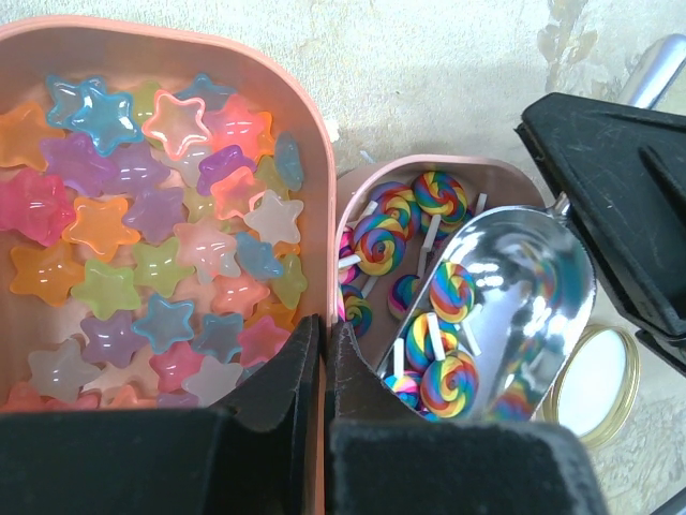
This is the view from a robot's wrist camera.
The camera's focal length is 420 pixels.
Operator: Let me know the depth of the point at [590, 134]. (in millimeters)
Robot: Its depth is about 130 mm.
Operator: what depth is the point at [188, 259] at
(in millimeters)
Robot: Its depth is about 145 mm.
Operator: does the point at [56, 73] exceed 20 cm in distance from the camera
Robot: nope
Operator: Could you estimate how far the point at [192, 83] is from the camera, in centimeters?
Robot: Depth: 13.4 cm.
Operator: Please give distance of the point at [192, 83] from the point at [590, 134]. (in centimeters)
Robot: Somewhere around 12.8 cm.
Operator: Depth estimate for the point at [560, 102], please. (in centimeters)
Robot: Estimated at 13.3 cm.
